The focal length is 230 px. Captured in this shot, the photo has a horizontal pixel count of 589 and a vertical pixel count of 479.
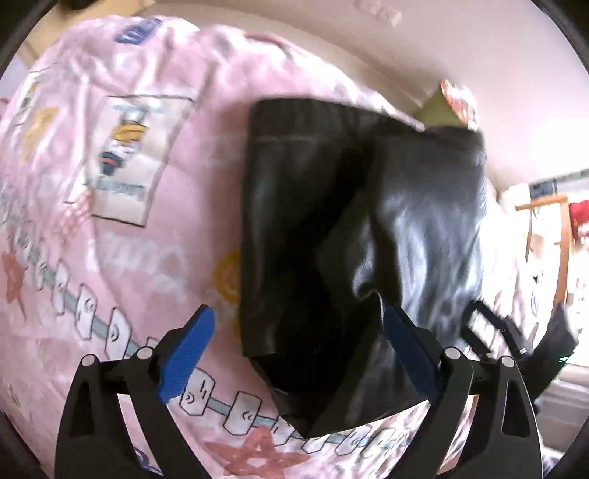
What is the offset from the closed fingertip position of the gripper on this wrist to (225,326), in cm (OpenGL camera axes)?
(-8.0, -5.4, -11.2)

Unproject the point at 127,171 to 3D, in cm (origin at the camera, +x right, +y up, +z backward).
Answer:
(-22.6, 10.3, -23.1)

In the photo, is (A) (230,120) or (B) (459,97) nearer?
(A) (230,120)

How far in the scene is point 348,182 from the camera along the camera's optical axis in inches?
8.93

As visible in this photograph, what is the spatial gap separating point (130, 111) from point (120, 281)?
25.0 centimetres

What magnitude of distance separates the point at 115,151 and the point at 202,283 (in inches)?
9.06

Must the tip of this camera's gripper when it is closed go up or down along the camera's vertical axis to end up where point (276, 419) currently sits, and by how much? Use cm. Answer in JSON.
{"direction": "down", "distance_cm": 17.9}

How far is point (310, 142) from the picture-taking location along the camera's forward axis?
9.29 inches

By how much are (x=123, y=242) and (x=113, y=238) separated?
0.019m

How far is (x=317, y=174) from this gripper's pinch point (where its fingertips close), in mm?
152

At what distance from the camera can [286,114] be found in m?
0.243

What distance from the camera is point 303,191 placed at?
230 mm

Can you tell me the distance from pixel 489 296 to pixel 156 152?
657 millimetres

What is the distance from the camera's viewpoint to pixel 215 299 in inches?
9.71

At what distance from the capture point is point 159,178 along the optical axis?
0.240 metres

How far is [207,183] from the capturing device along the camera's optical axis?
0.827ft

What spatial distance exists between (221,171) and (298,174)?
96mm

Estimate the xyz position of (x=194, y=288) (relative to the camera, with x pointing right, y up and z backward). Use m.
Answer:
(-0.119, -0.047, -0.247)

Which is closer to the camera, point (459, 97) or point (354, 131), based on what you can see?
point (354, 131)

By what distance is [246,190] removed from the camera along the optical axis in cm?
23.7

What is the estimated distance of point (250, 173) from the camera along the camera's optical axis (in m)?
0.238

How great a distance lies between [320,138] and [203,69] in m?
0.221

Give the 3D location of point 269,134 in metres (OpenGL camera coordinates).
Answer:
(-0.031, 0.131, -0.240)

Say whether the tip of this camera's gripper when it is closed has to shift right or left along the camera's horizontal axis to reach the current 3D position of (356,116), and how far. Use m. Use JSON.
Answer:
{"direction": "right", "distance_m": 0.077}
